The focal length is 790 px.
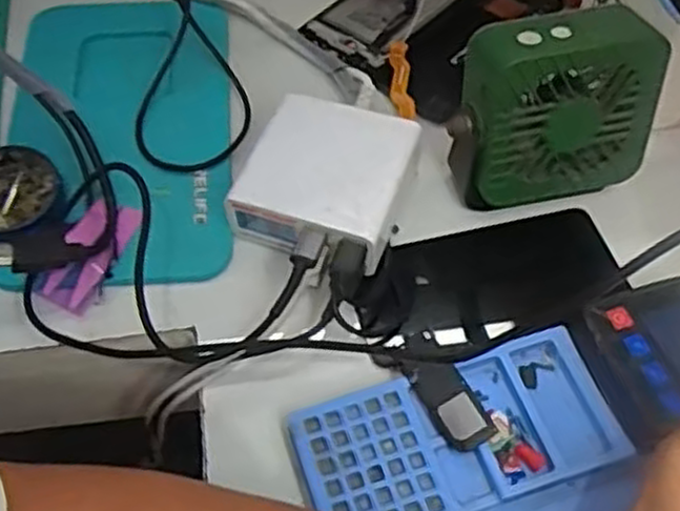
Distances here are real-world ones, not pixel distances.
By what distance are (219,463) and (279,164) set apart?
157mm

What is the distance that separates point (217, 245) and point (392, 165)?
110mm

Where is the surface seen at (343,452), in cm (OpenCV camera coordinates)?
(0.1, 9.3, 38.1)

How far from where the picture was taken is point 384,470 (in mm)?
378

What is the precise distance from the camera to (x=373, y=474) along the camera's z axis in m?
0.377

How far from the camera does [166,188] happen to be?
1.518ft

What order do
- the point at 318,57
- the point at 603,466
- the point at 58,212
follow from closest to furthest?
the point at 603,466 < the point at 58,212 < the point at 318,57

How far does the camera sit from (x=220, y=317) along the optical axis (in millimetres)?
431

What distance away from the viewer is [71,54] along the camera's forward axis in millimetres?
535

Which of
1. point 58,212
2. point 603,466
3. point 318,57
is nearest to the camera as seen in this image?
point 603,466

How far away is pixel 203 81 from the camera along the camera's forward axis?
19.51 inches

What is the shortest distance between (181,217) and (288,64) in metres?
0.135

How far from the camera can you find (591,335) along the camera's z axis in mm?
395

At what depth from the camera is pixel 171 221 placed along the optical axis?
45.4 cm

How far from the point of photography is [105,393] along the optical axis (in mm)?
464

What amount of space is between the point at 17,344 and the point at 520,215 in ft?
0.961

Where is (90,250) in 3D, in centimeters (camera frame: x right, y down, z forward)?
(-13.6, -0.3, 42.2)

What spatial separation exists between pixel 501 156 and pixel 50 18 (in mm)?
333

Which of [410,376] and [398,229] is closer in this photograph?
[410,376]

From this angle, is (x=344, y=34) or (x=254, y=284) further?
(x=344, y=34)

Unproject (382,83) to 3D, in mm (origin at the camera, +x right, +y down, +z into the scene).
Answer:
(27, -114, 515)

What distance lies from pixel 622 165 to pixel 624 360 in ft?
0.403

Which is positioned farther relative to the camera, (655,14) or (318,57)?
(318,57)
